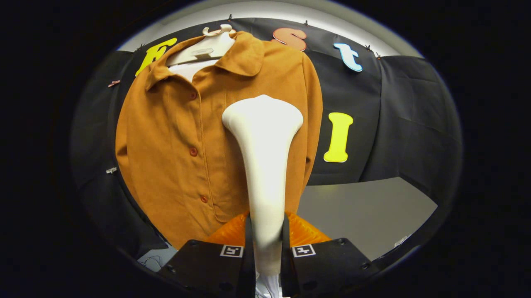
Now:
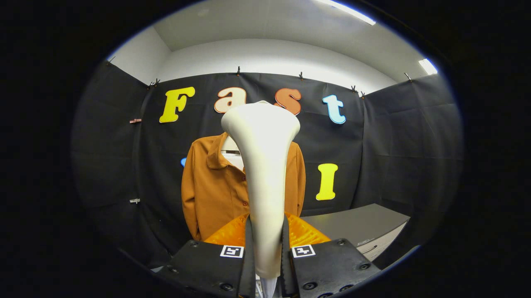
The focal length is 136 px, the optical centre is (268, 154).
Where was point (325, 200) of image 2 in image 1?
[334, 163]
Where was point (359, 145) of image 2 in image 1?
[378, 102]
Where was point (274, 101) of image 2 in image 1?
[272, 37]
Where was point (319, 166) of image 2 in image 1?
[331, 115]
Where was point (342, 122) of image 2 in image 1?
[358, 70]
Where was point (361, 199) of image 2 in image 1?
[376, 167]
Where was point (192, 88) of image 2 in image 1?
[174, 39]
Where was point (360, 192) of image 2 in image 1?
[375, 158]
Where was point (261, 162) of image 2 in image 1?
moved
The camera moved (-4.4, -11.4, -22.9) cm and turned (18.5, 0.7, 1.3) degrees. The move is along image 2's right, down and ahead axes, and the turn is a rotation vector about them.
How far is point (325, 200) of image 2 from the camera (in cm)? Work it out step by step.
Same point in image 1: (334, 163)
Lens distortion: too large to triangulate
Estimated depth ≈ 93.1 cm
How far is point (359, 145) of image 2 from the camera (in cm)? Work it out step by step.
Same point in image 1: (378, 102)
Lens distortion: too large to triangulate
Estimated depth ≈ 98.8 cm
